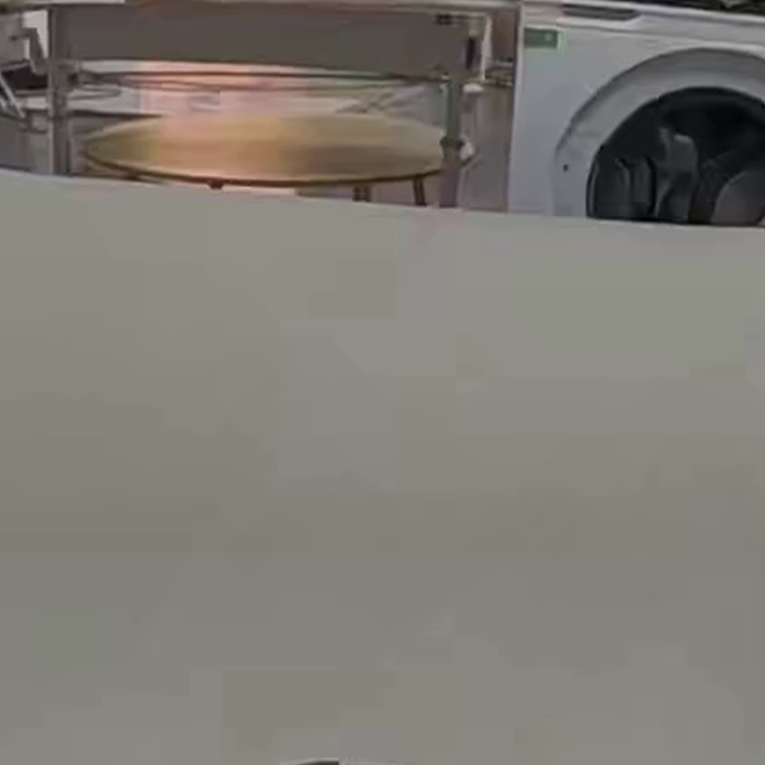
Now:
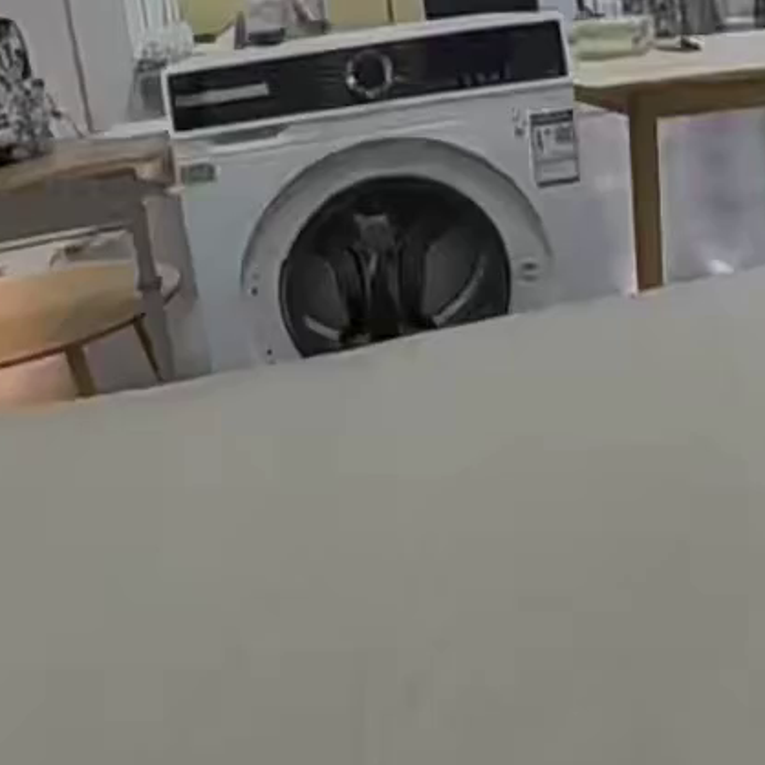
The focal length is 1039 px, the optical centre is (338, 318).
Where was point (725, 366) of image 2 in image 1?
out of view
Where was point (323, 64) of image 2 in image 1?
out of view
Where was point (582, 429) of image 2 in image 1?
out of view
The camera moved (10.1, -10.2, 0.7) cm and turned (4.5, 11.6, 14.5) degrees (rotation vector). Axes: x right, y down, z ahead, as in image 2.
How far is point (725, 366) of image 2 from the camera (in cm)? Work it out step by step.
Match in image 1: out of view, so can't triangulate
Depth by eye ~ 82.3 cm
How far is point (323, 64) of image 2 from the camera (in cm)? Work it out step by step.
Match in image 1: out of view, so can't triangulate
Depth by eye ~ 143.5 cm
